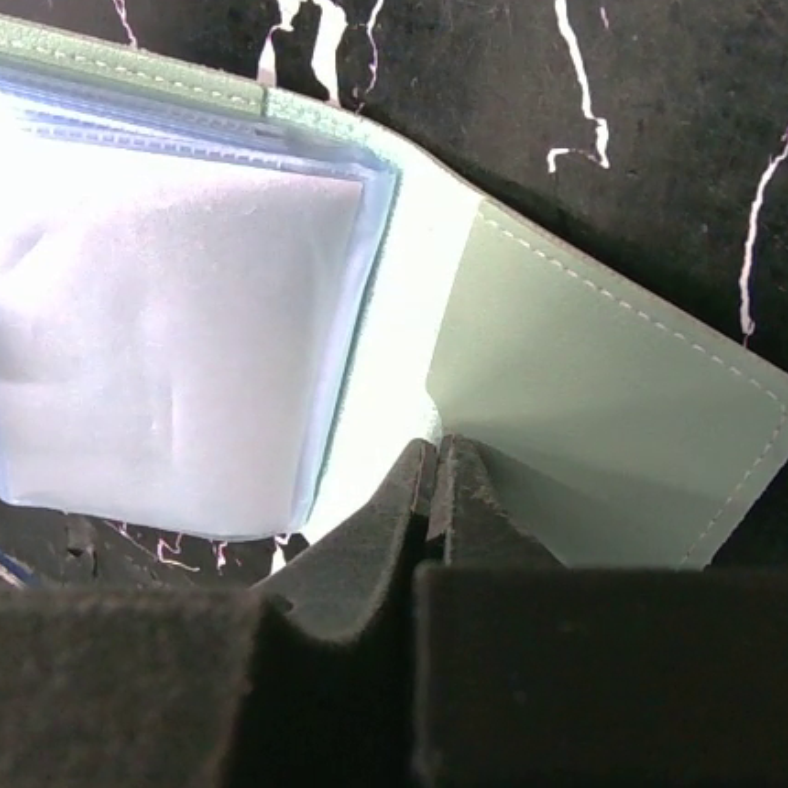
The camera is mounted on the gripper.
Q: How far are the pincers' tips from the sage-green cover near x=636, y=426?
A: Approximately 4.1 centimetres
